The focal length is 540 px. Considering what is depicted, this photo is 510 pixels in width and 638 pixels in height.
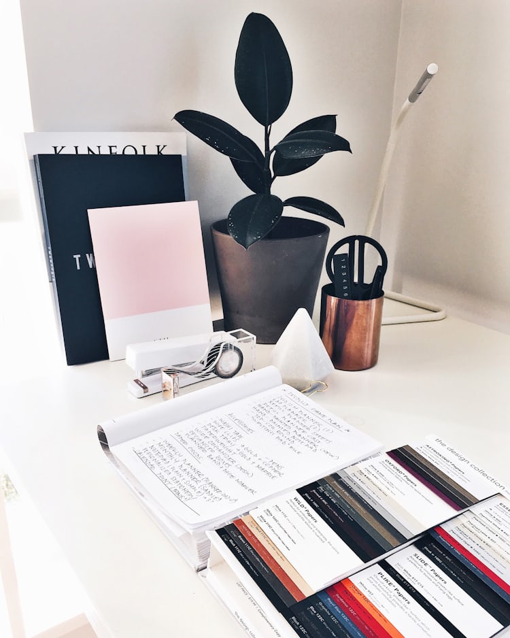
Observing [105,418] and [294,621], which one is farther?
[105,418]

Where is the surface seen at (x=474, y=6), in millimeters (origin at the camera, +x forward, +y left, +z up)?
(1081, -441, 626)

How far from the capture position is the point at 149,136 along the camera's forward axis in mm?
930

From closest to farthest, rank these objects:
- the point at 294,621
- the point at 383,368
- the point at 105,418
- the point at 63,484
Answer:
the point at 294,621 → the point at 63,484 → the point at 105,418 → the point at 383,368

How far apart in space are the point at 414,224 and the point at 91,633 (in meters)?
1.19

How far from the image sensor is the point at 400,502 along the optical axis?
52 cm

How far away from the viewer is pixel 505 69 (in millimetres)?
1048

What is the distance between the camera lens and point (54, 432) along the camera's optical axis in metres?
0.71

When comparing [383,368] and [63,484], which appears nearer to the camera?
[63,484]

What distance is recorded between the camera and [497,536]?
0.48 meters

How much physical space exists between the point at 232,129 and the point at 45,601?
1.05 meters

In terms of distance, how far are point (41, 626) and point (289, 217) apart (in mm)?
975

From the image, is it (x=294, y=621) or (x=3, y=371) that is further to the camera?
(x=3, y=371)

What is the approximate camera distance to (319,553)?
0.45m

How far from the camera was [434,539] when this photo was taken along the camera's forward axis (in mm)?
481

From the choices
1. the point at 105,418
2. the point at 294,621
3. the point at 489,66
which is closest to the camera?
the point at 294,621

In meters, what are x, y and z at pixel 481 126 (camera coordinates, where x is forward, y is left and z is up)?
(1.11, -0.47, 0.40)

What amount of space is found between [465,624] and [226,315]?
681 mm

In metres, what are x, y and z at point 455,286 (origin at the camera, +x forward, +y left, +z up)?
(1.23, -0.46, 0.08)

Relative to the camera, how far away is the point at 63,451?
0.66 m

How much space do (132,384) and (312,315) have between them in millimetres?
393

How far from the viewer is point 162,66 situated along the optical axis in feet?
3.06

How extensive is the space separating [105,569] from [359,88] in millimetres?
1090
